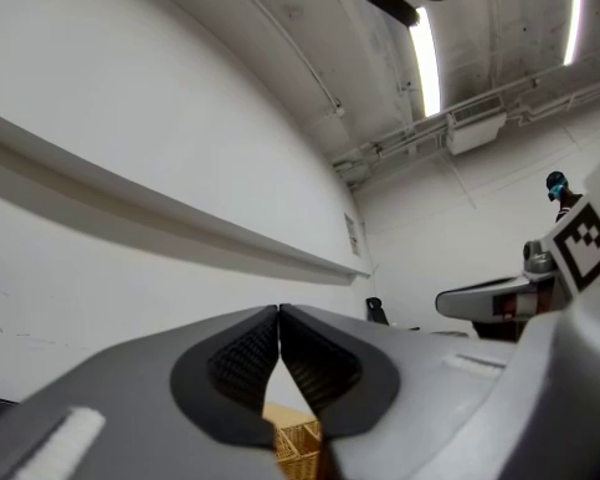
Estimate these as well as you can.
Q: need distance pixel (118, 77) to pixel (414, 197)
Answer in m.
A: 3.56 m.
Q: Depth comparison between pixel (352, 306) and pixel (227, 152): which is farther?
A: Pixel (352, 306).
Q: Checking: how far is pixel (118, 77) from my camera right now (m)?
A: 0.33 m.
